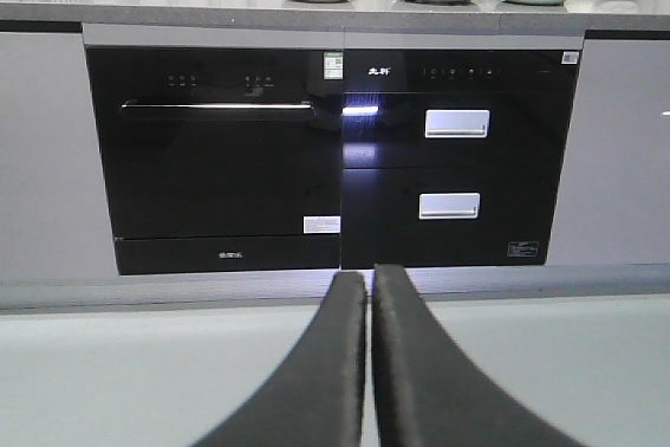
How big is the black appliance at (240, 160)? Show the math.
Physical span: about 58.2 cm
Opposite edges: (103, 160), (340, 160)
Span in the image = 340 - 103 = 237 px
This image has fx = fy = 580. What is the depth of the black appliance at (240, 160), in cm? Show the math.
Distance from the camera = focal length * physical span / span in the image = 580 * 58.2 / 237 = 142.4 cm
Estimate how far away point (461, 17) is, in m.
1.389
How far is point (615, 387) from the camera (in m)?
1.391
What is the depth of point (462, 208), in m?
1.606
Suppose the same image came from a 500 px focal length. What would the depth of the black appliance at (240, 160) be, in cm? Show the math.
Distance from the camera = focal length * physical span / span in the image = 500 * 58.2 / 237 = 122.8 cm
